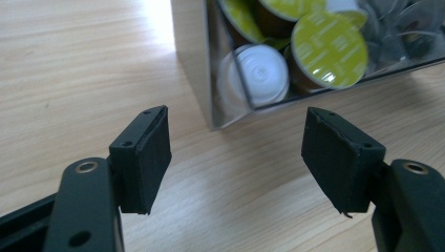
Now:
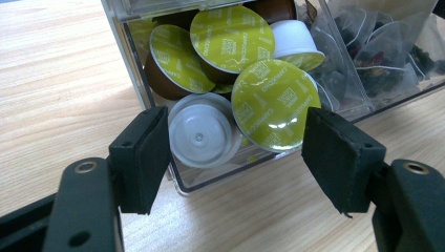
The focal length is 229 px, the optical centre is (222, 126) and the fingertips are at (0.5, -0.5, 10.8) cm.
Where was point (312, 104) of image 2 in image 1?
[359, 52]
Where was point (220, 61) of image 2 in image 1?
[281, 9]
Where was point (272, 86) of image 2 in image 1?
[326, 32]
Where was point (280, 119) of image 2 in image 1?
[333, 60]
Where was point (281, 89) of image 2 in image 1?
[334, 36]
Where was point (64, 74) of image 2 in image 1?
[109, 38]
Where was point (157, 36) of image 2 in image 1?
out of view
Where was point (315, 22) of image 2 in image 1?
out of view
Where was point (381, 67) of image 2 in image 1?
[417, 33]
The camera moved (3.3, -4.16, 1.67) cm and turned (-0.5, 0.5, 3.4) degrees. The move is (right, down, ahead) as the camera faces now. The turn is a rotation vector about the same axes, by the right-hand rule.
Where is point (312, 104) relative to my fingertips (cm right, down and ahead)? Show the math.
Match in image 1: (359, 52)
Lens distortion: small
Corrected for the turn = (359, 52) rotated by (0.5, -0.5, -3.4) degrees = (352, 42)
Disparity in y = 42 - 104 = -62 px
Pixels from centre = 42 - 126 = -84 px
Depth = (focal length · move down - pixels from centre · move ahead) / disparity = (229 · (-4.16) - (-84) · 1.67) / (-62) = (-952.64 - (-140.28)) / (-62) = -812.36 / (-62) = 13.1 cm
Right of the camera = (x - centre x) · depth / focal length = (312 - 222) · 13.1 / 229 = 5.1 cm
Down from the camera = (y - centre y) · depth / focal length = (104 - 126) · 13.1 / 229 = -1.3 cm
Offset = (right, down, depth) - fingertips = (5.1, -1.3, 13.1) - (0.5, -0.5, 10.8) = (4.6, -0.8, 2.3) cm
Between the fingers? no
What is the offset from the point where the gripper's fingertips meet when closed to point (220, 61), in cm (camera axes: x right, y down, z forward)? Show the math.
Match in image 1: (281, 9)
Lens distortion: small
Corrected for the turn = (281, 9) rotated by (0.5, -0.5, -3.4) degrees = (272, 3)
Disparity in y = 3 - 61 = -58 px
Pixels from centre = 3 - 126 = -123 px
Depth = (focal length · move down - pixels from centre · move ahead) / disparity = (229 · (-4.16) - (-123) · 1.67) / (-58) = (-952.64 - (-205.41)) / (-58) = -747.23 / (-58) = 12.9 cm
Right of the camera = (x - centre x) · depth / focal length = (220 - 222) · 12.9 / 229 = -0.1 cm
Down from the camera = (y - centre y) · depth / focal length = (61 - 126) · 12.9 / 229 = -3.7 cm
Offset = (right, down, depth) - fingertips = (-0.1, -3.7, 12.9) - (0.5, -0.5, 10.8) = (-0.6, -3.2, 2.1) cm
Between the fingers? no
